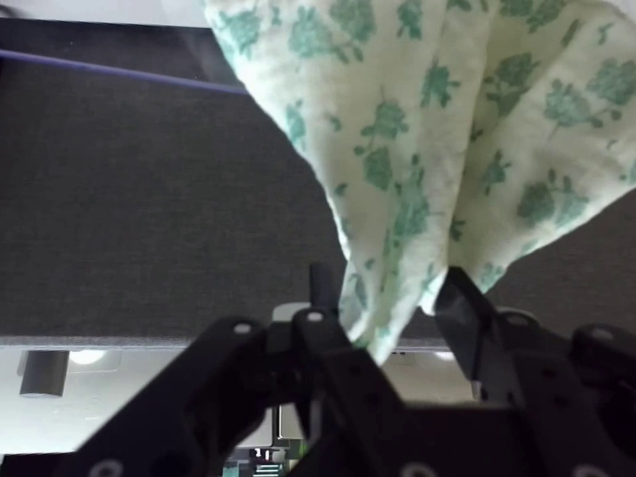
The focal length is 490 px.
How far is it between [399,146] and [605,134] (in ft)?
0.221

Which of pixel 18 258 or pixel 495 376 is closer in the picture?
pixel 495 376

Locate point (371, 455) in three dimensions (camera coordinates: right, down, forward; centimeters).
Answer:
(0.8, 3.2, 7.3)

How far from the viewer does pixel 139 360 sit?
0.776m

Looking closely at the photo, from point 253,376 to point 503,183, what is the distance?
0.107 meters

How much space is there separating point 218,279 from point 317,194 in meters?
0.154

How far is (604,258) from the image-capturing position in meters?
0.582

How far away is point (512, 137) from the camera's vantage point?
0.165 m

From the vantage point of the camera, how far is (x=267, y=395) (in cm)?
11.8

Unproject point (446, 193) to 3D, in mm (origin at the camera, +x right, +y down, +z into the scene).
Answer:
(40, -14, 154)

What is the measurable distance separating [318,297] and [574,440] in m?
0.076

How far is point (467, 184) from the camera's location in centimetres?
17.0

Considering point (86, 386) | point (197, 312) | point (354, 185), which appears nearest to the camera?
point (354, 185)

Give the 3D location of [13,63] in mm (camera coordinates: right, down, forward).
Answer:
(-385, -222, 602)

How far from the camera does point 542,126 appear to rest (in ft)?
0.533

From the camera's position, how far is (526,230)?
16.5 cm

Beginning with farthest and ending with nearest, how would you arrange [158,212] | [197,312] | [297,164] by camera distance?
[297,164]
[158,212]
[197,312]

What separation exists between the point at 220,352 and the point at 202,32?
2.035 feet

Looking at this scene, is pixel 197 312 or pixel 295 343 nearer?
pixel 295 343

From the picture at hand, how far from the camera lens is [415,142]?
0.152 metres

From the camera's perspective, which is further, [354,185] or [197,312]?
[197,312]

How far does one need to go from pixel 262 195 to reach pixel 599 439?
0.506 meters

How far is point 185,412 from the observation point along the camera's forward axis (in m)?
0.089
